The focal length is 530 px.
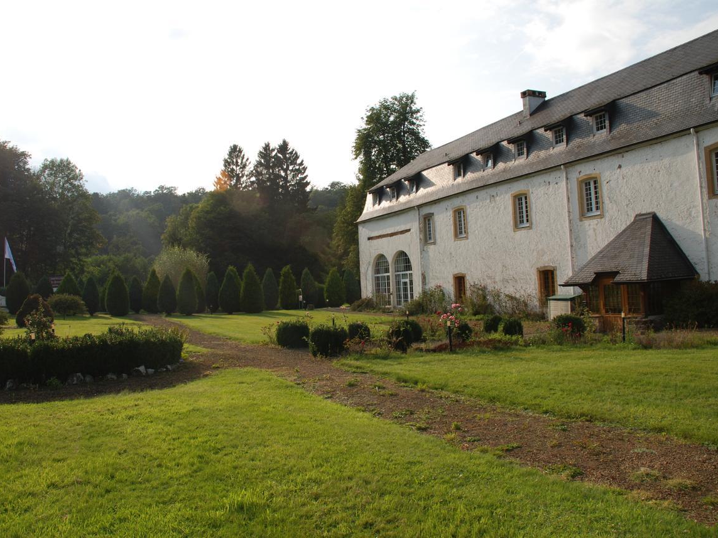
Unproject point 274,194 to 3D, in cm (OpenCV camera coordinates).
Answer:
(-939, -827, 5799)

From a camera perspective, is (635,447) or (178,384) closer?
(635,447)

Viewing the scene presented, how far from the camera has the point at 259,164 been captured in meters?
59.9

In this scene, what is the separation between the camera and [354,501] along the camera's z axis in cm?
402

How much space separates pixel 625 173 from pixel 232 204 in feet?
132

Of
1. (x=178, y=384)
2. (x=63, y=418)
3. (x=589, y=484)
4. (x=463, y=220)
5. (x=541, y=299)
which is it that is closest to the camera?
(x=589, y=484)

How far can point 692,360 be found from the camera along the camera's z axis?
9583 millimetres

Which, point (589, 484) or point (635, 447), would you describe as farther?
point (635, 447)

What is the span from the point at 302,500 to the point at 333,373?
6311 millimetres

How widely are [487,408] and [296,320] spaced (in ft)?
29.5

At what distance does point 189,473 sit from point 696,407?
598cm

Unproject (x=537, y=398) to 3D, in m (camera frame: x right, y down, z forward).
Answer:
(2.50, 1.81, 7.42)

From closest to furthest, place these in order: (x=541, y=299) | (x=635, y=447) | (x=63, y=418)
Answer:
(x=635, y=447) → (x=63, y=418) → (x=541, y=299)

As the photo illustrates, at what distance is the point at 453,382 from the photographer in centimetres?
875

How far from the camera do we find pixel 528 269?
70.9 feet

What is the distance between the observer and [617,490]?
13.9 feet

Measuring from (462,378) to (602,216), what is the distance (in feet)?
40.4

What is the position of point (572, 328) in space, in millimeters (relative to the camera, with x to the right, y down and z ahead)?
(5363, 1483, 13322)

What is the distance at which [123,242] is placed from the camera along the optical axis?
73453 millimetres

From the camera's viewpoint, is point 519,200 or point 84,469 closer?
point 84,469

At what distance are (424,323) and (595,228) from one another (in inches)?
287

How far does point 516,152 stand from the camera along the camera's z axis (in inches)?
896

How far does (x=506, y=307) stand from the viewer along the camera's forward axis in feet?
74.1
